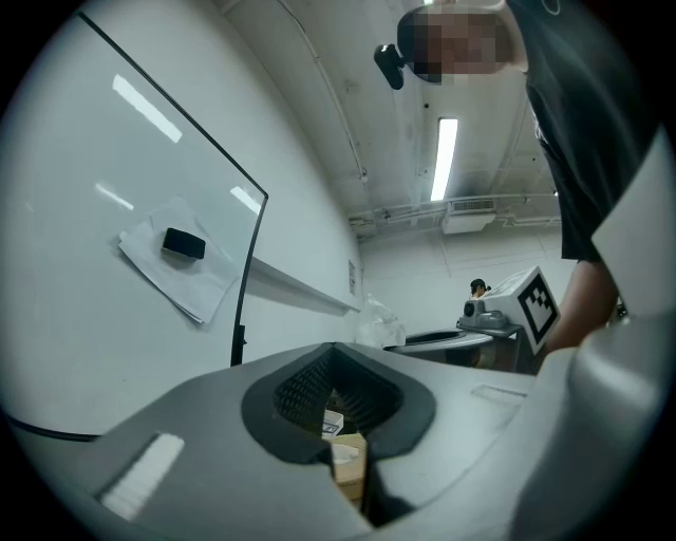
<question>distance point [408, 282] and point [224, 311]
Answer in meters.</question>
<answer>Straight-line distance, point [408, 282] to point [224, 311]: 3.28 m.</answer>
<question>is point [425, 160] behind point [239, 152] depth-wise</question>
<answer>yes</answer>
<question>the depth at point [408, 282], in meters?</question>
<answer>From where the picture was taken, point [408, 282] is about 3.15 m away.</answer>
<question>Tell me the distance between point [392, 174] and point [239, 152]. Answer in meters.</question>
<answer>Taking depth into account, point [392, 174] and point [239, 152] are 2.31 m apart.</answer>
